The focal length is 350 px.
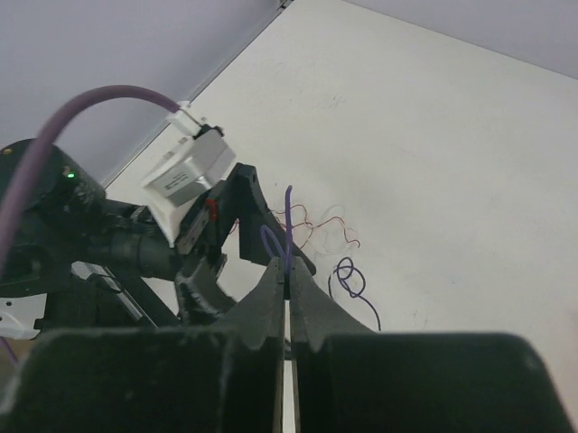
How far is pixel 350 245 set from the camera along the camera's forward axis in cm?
54.0

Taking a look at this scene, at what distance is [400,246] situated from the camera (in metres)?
0.522

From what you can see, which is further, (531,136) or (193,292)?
(531,136)

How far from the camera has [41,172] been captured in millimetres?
214

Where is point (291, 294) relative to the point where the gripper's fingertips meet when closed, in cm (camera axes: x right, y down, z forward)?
(0.2, 0.4, -4.6)

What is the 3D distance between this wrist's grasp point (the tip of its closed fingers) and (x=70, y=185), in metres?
0.158

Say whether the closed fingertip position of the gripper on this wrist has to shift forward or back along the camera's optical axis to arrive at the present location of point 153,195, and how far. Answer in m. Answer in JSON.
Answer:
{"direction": "forward", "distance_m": 0.077}

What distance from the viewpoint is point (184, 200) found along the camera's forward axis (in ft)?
0.752

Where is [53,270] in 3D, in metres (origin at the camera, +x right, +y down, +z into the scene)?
(-0.184, 0.038, 0.272)

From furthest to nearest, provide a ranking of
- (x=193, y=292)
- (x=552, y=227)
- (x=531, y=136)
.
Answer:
(x=531, y=136) → (x=552, y=227) → (x=193, y=292)

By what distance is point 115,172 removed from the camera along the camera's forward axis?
0.738 meters

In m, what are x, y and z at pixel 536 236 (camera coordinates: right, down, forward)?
(0.342, 0.021, 0.483)

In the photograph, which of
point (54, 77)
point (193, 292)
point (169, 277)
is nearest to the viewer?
point (193, 292)

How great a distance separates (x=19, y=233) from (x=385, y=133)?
1.736 feet

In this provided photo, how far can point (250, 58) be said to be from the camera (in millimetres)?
760

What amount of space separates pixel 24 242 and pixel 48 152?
76 millimetres

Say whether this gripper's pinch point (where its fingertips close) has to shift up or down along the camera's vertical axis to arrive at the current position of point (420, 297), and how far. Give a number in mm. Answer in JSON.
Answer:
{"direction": "down", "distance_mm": 88}

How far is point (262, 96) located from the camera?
70.6 cm

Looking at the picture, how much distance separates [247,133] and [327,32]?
0.288 metres

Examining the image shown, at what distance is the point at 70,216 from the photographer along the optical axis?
231 mm

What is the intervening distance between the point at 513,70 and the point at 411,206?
1.014 feet

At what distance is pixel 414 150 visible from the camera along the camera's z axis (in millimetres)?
580

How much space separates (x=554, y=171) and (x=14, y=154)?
633 mm

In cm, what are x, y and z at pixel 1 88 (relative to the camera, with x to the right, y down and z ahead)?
(-45.5, -20.9, 55.0)

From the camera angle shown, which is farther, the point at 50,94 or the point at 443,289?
the point at 50,94

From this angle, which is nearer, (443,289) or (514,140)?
(443,289)

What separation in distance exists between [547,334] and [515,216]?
0.162 metres
